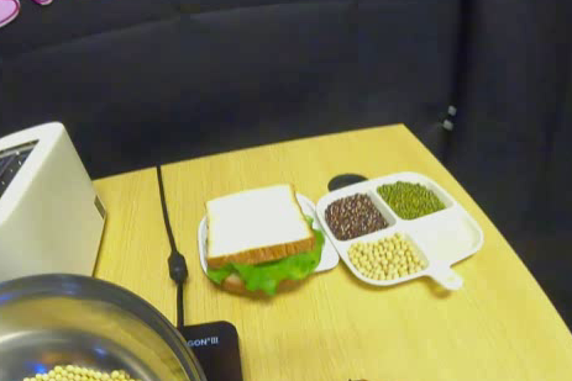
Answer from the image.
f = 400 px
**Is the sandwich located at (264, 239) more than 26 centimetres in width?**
No.

